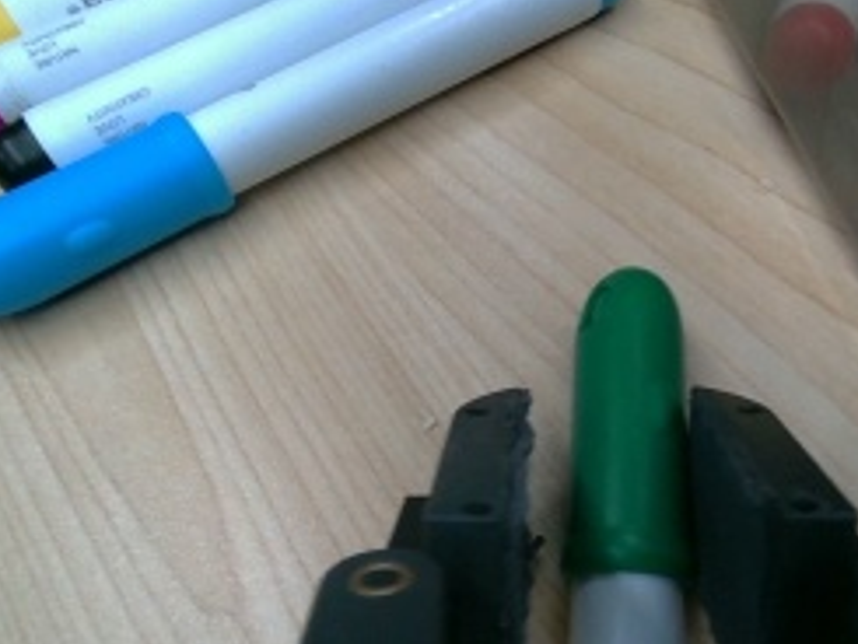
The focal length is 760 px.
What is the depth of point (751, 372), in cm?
12.1
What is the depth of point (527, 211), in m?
0.135
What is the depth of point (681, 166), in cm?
14.0
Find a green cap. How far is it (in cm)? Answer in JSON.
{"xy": [632, 533], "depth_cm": 8.2}
